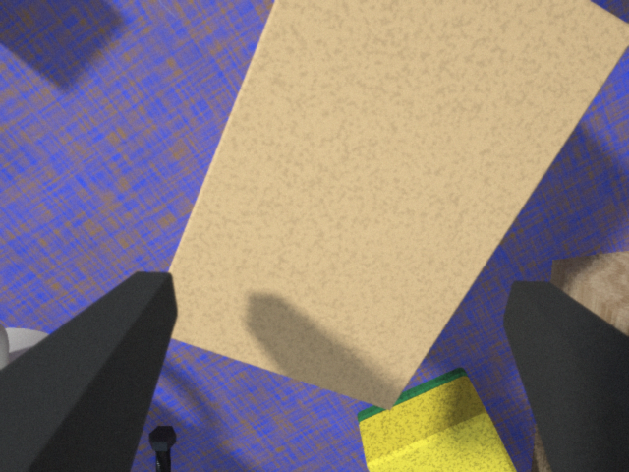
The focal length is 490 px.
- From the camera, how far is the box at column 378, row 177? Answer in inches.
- approximately 4.8 inches
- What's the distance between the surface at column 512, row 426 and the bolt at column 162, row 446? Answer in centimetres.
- approximately 19.4 centimetres
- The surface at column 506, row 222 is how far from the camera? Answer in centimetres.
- approximately 12.9 centimetres
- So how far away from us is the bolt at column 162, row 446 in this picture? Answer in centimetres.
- approximately 25.6 centimetres
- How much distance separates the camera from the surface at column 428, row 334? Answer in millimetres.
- approximately 141 millimetres
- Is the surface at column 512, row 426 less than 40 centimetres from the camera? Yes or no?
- yes
